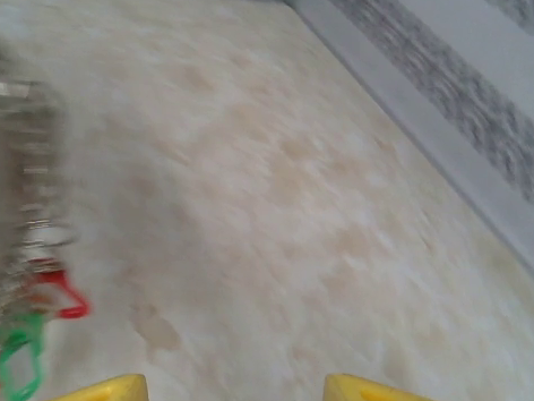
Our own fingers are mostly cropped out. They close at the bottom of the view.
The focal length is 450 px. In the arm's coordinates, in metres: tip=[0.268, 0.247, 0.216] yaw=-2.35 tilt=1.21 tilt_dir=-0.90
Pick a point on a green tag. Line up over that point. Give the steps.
Green tag: pixel (17, 365)
Where the gripper would land: below the image
Gap right in the image ≈ -0.078 m
Gap up in the image ≈ 0.087 m
Image right, in the arm's axes = (cos(yaw), sin(yaw)) = (cos(-2.35), sin(-2.35)) = (-0.703, -0.711)
Image up, in the arm's axes = (-sin(yaw), cos(yaw)) = (0.711, -0.703)
Move = gap right × image right + gap up × image up = -0.078 × (-0.703, -0.711) + 0.087 × (0.711, -0.703) = (0.117, -0.006) m
New position = tip + move = (0.268, 0.247) + (0.117, -0.006) = (0.385, 0.241) m
Length of the move = √(0.117² + (-0.006)²) = 0.117 m
Already lined up (within 0.02 m)? 0.117 ≥ 0.02, so no
